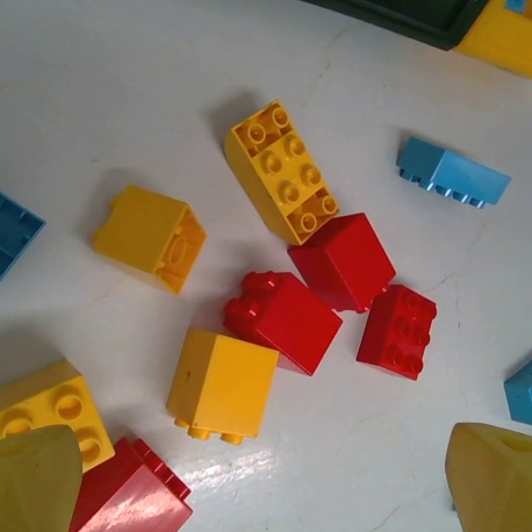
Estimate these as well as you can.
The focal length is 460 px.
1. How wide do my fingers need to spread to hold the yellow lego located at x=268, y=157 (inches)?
1.4in wide.
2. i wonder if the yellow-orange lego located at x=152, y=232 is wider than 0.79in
yep
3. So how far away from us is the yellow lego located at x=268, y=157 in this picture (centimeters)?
Around 20.8cm.
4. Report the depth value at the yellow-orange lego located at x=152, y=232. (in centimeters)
Looks like 17.7cm.
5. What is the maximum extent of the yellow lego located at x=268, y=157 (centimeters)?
My estimate is 6.2cm.
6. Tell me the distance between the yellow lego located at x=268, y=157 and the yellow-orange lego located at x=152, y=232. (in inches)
Close to 2.6in.
